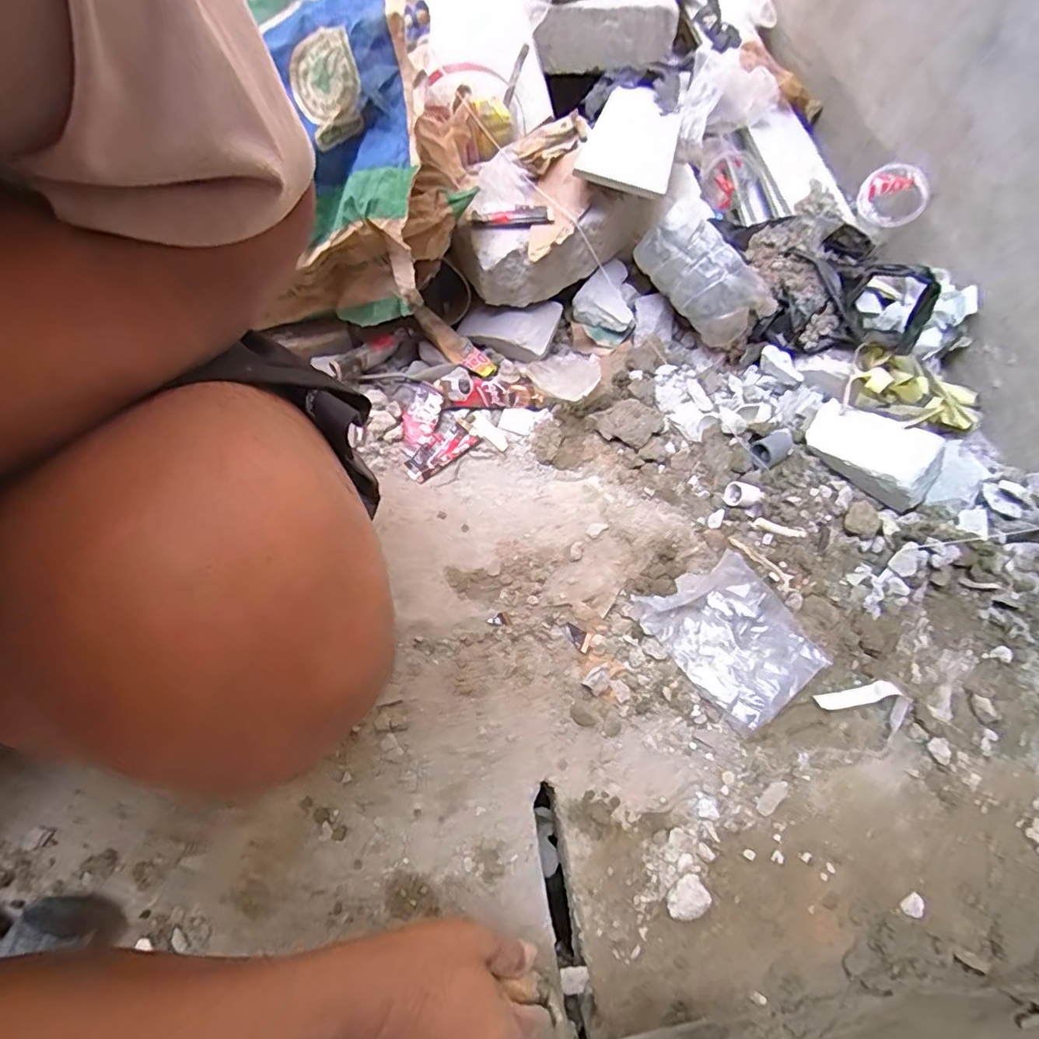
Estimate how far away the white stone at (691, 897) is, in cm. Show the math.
Edge pixels: (688, 872), (688, 922)
Actual size: about 4.3 cm
Apparent size = 922 - 872 = 50 px
Focal length: about 550 px
Depth = focal length * actual size / apparent size = 550 * 4.3 / 50 = 47.3 cm
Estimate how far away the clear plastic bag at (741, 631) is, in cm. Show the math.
Edge pixels: (679, 577), (792, 699)
Actual size: about 16.6 cm
Apparent size = sqrt((792 - 679)^2 + (699 - 577)^2) = 166 px
Depth = focal length * actual size / apparent size = 550 * 16.6 / 166 = 55.0 cm
